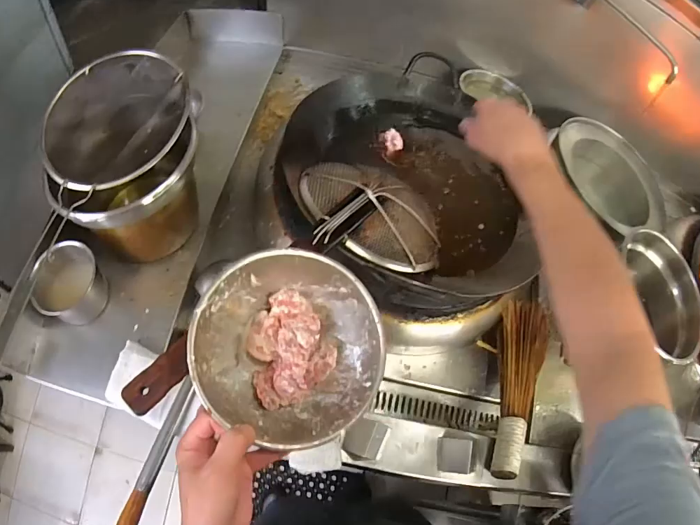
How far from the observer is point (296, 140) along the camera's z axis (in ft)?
1.994

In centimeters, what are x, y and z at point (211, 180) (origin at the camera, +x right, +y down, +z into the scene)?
(-24.5, -15.4, 74.3)

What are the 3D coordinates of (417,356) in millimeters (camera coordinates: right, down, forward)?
(120, 159, 725)

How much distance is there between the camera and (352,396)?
38.9 cm

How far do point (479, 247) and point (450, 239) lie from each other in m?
0.048

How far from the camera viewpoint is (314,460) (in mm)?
528

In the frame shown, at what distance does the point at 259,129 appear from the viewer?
0.872m

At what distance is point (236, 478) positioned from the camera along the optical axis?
29.8 cm

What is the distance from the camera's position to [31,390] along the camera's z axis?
3.697ft

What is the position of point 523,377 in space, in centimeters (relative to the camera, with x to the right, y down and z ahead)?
(28.4, 17.3, 63.5)

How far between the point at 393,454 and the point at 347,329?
10.82 inches

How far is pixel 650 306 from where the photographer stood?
0.655 m

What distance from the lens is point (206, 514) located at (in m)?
0.277

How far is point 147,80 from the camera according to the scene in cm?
57.3
